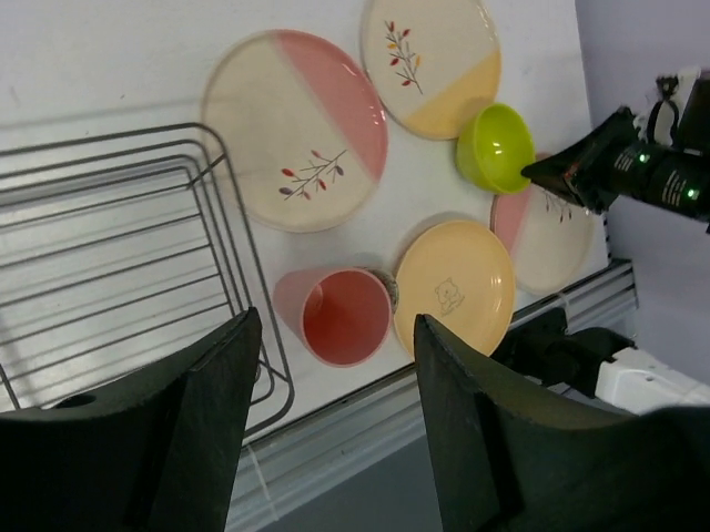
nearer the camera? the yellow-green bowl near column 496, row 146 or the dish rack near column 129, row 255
dish rack
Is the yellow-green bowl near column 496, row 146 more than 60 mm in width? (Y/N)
Y
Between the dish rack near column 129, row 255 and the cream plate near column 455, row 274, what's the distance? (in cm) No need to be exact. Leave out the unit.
39
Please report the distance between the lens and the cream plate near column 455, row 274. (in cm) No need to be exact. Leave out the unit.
58
